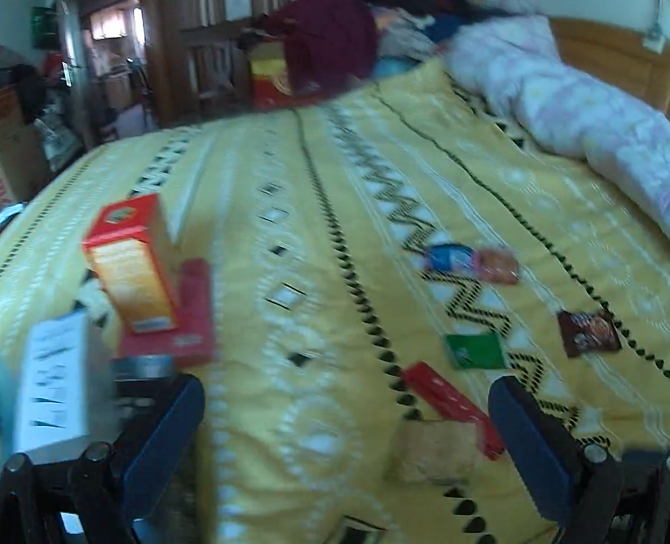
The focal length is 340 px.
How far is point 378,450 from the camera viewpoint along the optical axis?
0.846 ft

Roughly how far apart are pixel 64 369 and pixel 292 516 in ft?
0.649

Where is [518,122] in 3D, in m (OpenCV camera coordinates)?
(0.500, -0.419, 0.767)

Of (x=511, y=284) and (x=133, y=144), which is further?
(x=133, y=144)

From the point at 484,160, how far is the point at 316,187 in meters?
0.385

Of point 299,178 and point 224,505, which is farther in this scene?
point 299,178

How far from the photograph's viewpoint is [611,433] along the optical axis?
0.225m

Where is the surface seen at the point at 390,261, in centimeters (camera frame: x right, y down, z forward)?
(7.5, -1.5, 45.6)

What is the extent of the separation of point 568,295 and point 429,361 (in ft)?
0.771

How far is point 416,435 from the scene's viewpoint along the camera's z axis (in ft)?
0.871

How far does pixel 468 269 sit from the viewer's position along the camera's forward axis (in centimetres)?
42.3

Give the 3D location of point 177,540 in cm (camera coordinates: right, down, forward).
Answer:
(-10.6, 17.5, 15.2)

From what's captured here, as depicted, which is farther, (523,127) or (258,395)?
(523,127)

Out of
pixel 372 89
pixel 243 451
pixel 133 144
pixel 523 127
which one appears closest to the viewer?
pixel 243 451

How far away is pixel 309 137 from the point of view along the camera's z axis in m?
0.839

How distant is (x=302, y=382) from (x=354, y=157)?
55.0 centimetres

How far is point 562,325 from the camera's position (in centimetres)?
34.1

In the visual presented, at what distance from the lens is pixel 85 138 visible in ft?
4.974

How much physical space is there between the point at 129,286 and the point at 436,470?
326 millimetres

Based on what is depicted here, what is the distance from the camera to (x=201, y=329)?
0.348 meters

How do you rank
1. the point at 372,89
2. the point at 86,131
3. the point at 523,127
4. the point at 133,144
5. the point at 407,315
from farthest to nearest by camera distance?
the point at 86,131 → the point at 372,89 → the point at 133,144 → the point at 523,127 → the point at 407,315

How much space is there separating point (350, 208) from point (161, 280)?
0.343 m

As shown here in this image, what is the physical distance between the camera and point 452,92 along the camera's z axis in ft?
3.426
